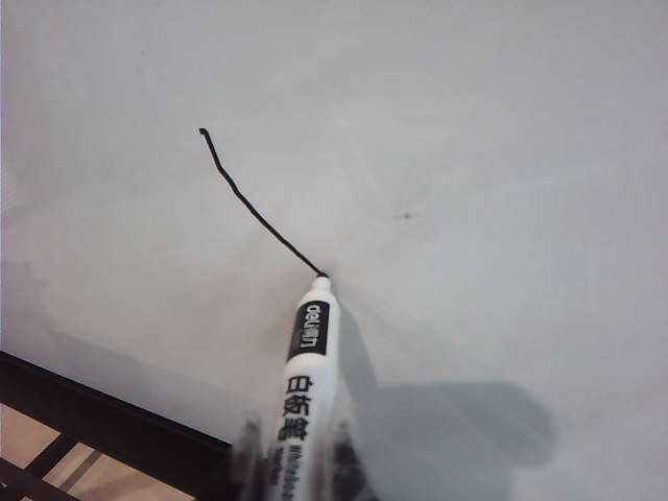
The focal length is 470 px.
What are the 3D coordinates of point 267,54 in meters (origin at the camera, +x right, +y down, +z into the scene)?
(-0.022, -0.059, 0.144)

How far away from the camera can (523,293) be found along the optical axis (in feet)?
0.49

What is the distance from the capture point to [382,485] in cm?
24.8

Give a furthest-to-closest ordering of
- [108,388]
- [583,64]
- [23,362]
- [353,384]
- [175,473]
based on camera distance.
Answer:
[23,362], [108,388], [175,473], [353,384], [583,64]

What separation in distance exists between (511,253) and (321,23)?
0.09 metres

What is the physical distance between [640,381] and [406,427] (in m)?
0.10

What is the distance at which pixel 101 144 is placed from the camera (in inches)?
8.02

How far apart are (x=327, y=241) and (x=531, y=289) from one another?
0.07 metres

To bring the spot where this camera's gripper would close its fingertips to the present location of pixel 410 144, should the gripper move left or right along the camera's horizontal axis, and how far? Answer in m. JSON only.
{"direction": "right", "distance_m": 0.030}

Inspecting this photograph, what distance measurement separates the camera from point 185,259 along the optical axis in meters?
0.22

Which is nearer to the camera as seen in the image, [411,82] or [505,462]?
[411,82]

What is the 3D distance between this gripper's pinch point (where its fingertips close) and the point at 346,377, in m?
0.12

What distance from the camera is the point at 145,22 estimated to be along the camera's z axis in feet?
0.52

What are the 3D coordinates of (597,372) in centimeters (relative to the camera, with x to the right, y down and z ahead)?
(8.1, 3.9, 15.1)

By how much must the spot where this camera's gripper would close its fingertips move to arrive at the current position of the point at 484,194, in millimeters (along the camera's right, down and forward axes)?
(51, -53, 41)

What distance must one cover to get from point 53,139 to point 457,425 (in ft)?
0.71

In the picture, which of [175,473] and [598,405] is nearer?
[598,405]

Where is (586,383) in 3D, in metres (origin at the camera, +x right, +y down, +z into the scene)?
(0.080, 0.044, 0.155)

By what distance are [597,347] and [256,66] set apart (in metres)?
0.14

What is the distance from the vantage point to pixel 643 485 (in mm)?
166

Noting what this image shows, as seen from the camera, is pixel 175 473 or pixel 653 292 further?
pixel 175 473

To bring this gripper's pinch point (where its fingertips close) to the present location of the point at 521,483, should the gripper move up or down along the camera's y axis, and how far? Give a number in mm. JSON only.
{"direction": "down", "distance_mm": 59}

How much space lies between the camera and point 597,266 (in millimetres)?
133

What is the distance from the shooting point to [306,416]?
0.10 meters

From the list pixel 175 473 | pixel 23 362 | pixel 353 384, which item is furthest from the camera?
pixel 23 362

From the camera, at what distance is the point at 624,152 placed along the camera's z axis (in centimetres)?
11.4
